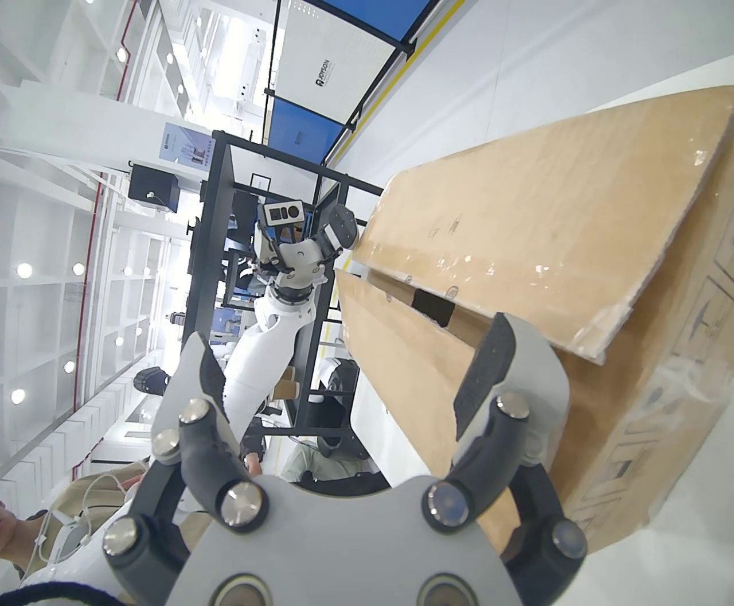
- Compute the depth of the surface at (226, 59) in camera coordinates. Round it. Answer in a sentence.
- Its depth is about 404 centimeters.
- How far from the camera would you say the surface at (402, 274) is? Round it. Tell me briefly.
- About 23 centimeters.
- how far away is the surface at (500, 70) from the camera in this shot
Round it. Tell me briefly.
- About 116 centimeters.
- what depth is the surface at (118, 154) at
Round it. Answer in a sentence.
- I'd say 277 centimeters.
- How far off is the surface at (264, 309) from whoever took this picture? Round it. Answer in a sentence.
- I'd say 48 centimeters.
